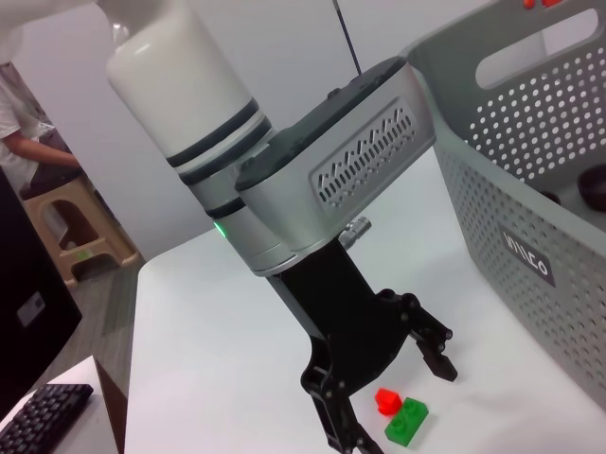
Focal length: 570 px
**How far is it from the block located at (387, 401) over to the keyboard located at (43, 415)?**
681 mm

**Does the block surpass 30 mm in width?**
no

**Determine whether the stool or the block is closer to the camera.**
the block

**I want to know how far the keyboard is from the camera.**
884 mm

